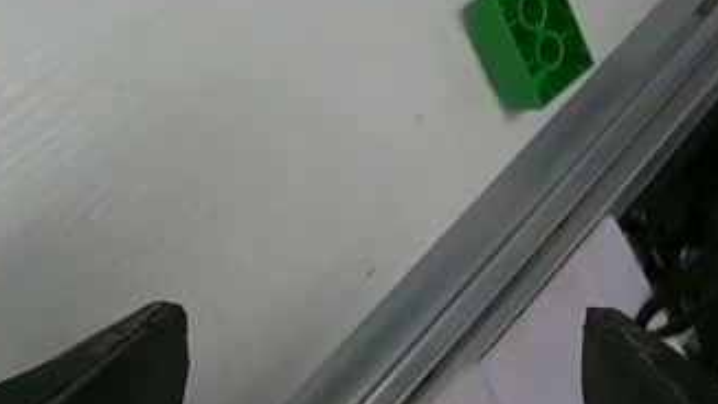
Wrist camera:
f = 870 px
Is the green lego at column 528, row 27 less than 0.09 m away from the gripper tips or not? No
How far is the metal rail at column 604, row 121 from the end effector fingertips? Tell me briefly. roughly 0.238 m
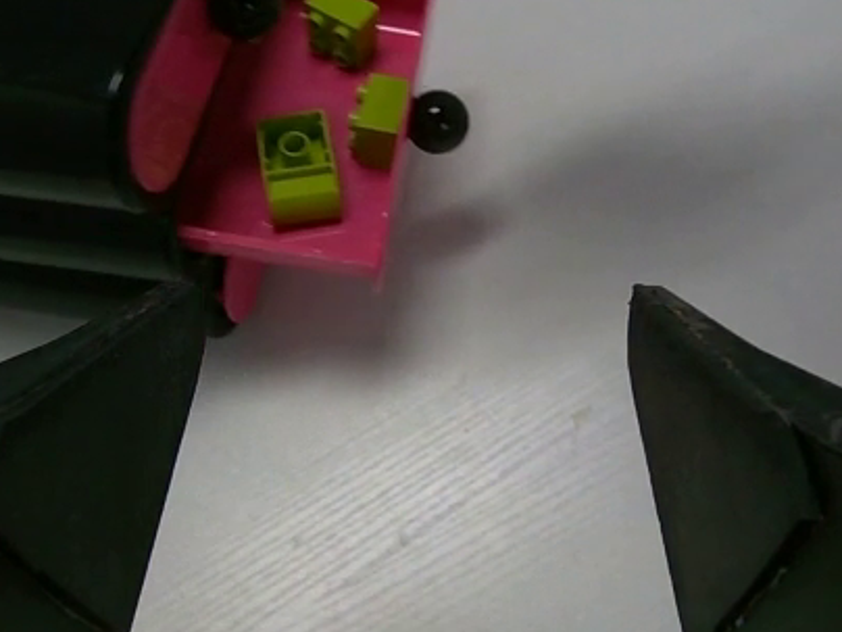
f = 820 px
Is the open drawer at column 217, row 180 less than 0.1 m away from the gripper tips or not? No
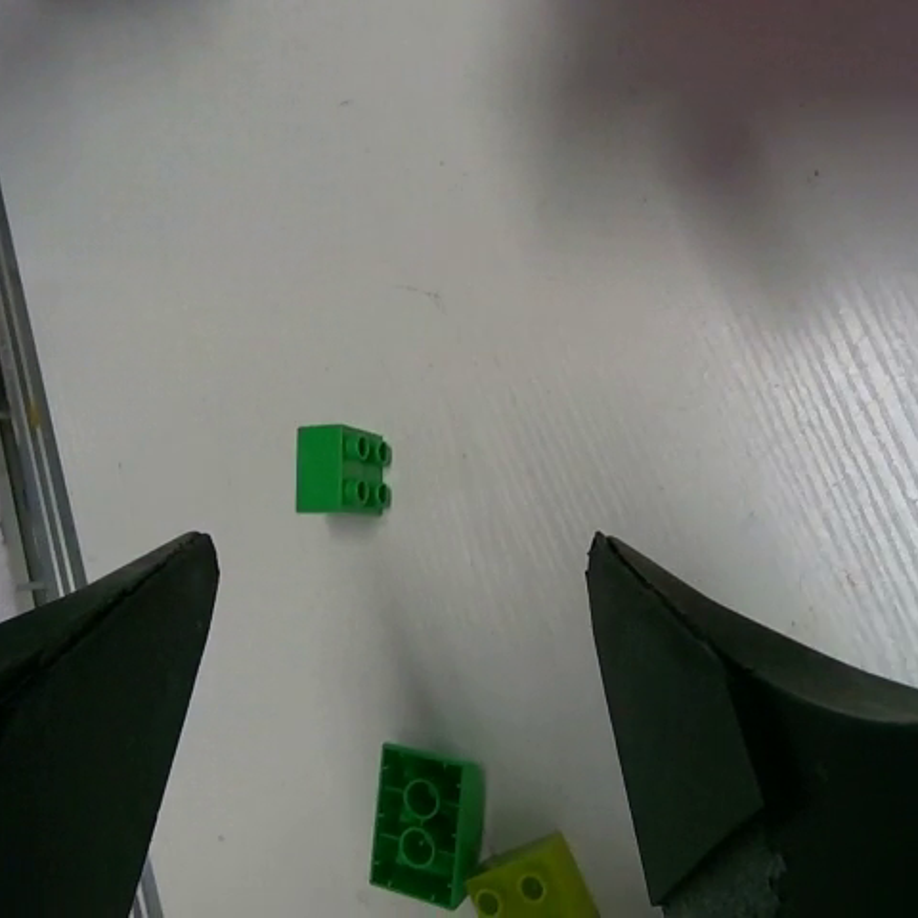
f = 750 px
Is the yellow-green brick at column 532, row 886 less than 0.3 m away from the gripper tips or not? Yes
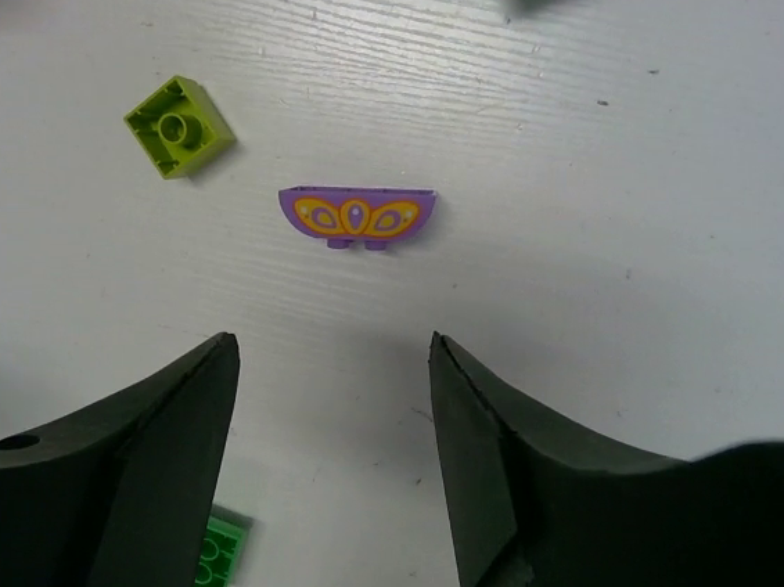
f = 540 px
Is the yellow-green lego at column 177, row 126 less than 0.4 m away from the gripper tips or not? Yes
